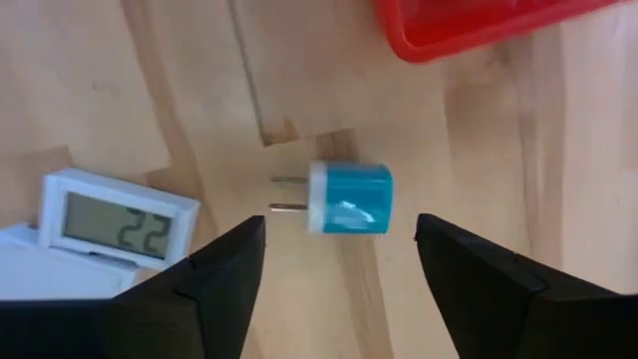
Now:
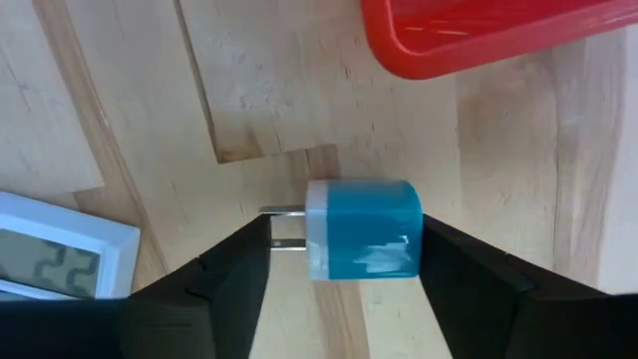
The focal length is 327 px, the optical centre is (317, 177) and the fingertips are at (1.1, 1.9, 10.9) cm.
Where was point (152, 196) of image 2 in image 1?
[209, 175]
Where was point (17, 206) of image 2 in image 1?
[103, 184]
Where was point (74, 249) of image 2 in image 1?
[152, 215]
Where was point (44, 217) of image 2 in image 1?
[126, 192]
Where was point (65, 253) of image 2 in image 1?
[144, 219]
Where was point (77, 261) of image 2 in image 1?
[153, 226]
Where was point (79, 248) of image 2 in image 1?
[156, 214]
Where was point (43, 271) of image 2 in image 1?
[125, 235]
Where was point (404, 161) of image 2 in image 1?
[406, 140]
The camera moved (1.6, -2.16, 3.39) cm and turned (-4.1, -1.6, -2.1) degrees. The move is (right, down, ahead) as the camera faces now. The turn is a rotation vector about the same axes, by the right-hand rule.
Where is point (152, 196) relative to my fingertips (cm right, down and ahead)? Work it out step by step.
Same point in image 1: (209, 175)
Lens distortion: small
With the camera's turn undone = (209, 175) rotated by (4.1, 1.6, 2.1) degrees = (219, 148)
Shift in x = 219 - 152 = 67 px
Pixels from centre = 219 - 317 = -98 px
Depth = (focal length × move right - pixels from centre × move ahead) / shift = (327 × 1.6 - (-98) × 3.39) / 67 = (523.2 - (-332.22)) / 67 = 855.42 / 67 = 12.8 cm
Right of the camera = (x - centre x) × depth / focal length = (152 - 317) × 12.8 / 327 = -6.5 cm
Down from the camera = (y - centre y) × depth / focal length = (196 - 177) × 12.8 / 327 = 0.7 cm
From the fingertips = (right, down, depth) - fingertips = (-6.5, 0.7, 12.8) - (1.1, 1.9, 10.9) = (-7.6, -1.2, 1.9) cm
Between the fingers? no
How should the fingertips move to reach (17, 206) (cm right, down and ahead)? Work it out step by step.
Same point in image 1: (103, 184)
Lens distortion: small
With the camera's turn undone = (103, 184) rotated by (4.1, 1.6, 2.1) degrees = (116, 153)
Shift in x = 116 - 17 = 99 px
Pixels from centre = 116 - 317 = -201 px
Depth = (focal length × move right - pixels from centre × move ahead) / shift = (327 × 1.6 - (-201) × 3.39) / 99 = (523.2 - (-681.39)) / 99 = 1204.59 / 99 = 12.2 cm
Right of the camera = (x - centre x) × depth / focal length = (17 - 317) × 12.2 / 327 = -11.2 cm
Down from the camera = (y - centre y) × depth / focal length = (206 - 177) × 12.2 / 327 = 1.1 cm
From the fingertips = (right, down, depth) - fingertips = (-11.2, 1.1, 12.2) - (1.1, 1.9, 10.9) = (-12.3, -0.8, 1.3) cm
Between the fingers? no
